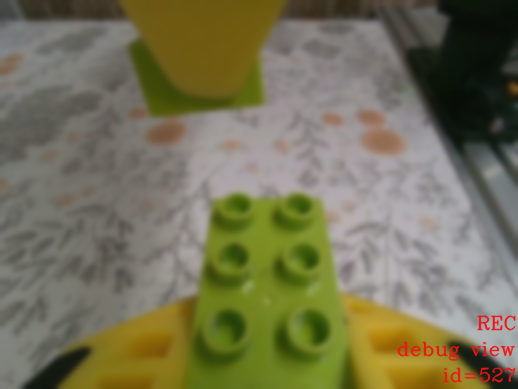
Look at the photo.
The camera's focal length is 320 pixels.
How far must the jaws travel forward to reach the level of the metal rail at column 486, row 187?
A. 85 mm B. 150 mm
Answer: B.
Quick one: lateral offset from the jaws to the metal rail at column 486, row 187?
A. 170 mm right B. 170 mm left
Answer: A.
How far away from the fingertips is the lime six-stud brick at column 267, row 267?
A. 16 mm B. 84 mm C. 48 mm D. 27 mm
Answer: D.
